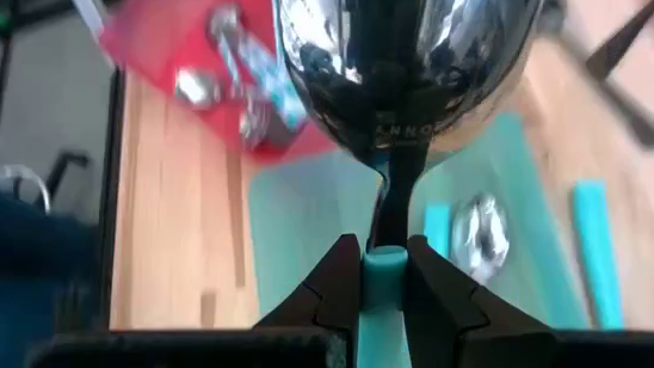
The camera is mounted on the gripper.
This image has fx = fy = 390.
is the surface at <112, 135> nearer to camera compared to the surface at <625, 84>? Nope
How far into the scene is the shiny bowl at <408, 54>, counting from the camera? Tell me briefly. 3.1 in.
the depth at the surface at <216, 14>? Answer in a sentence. It's about 16.4 in away.
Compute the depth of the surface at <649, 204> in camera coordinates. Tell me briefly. Roughly 9.9 in.
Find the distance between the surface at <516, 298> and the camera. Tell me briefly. 10.2 in or so.
